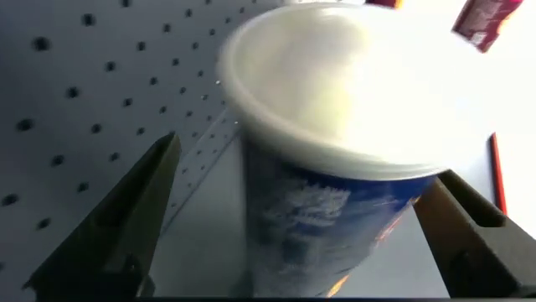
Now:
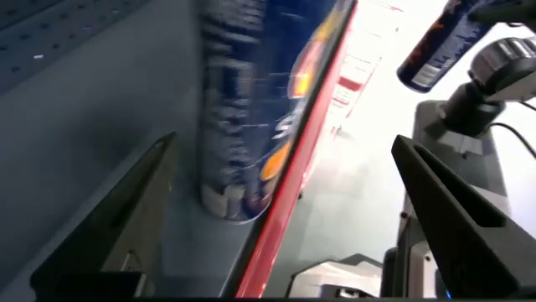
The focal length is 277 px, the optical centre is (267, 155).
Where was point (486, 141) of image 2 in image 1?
out of view
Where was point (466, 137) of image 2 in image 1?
out of view
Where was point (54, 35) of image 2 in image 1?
[200, 159]
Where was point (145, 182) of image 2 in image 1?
on the gripper
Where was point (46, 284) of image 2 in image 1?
on the gripper
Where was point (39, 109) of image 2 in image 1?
[199, 254]
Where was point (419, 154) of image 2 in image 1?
on the gripper
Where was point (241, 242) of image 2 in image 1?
out of view
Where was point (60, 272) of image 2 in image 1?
on the gripper
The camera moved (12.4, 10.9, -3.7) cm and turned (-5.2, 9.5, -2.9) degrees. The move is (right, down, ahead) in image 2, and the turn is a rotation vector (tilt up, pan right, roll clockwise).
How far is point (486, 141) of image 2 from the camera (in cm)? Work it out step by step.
Same point in image 1: out of view, so can't triangulate
Estimated depth ≈ 50.7 cm
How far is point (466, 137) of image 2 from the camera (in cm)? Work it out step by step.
Same point in image 1: out of view, so can't triangulate
Estimated depth ≈ 51.0 cm
